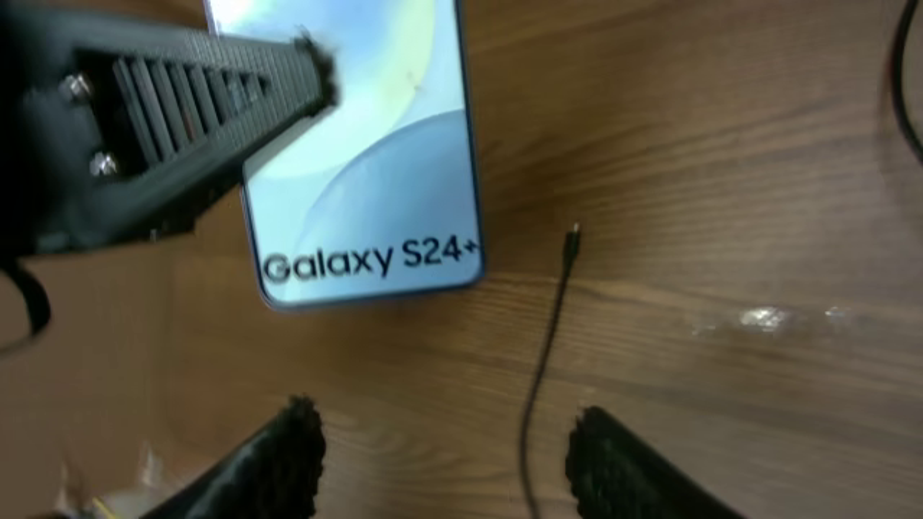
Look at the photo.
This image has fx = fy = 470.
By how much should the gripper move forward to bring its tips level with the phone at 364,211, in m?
0.072 metres
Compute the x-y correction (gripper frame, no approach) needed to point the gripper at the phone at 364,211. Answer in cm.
left: 3.0 centimetres, then up: 2.2 centimetres
